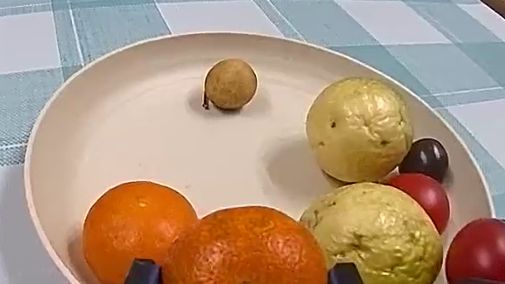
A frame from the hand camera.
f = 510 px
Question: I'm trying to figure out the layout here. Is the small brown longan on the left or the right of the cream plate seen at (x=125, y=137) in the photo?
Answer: right

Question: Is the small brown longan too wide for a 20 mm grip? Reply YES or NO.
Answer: YES

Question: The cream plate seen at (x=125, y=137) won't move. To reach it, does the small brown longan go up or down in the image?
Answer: down

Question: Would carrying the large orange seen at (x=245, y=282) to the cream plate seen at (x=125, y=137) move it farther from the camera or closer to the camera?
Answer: farther

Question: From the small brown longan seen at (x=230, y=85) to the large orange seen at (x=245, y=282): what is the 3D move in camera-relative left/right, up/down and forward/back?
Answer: 8 mm to the right, 63 mm down and 166 mm back

